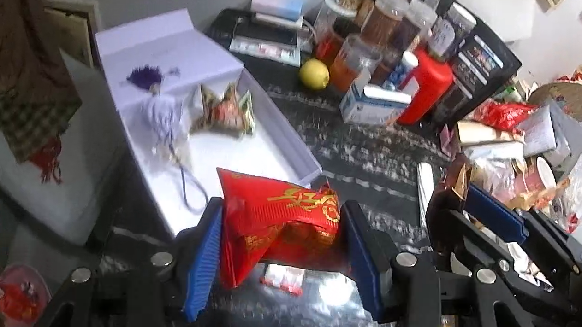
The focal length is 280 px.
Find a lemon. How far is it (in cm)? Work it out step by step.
Position in the image: (313, 72)
Opposite edges: (300, 67), (329, 82)
Span in the image = sqrt((329 - 300)**2 + (82 - 67)**2) = 33 px
True span ~ 6.3 cm
Depth = focal length * true span / span in the image = 280 * 6.3 / 33 = 53.5 cm
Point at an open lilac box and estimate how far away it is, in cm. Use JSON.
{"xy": [278, 132], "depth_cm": 44.6}
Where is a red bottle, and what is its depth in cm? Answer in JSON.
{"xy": [428, 84], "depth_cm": 48.5}
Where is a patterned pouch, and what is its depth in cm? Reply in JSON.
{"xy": [227, 112], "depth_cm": 39.8}
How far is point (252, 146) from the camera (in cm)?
44.6
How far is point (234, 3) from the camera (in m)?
0.664
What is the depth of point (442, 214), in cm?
12.5
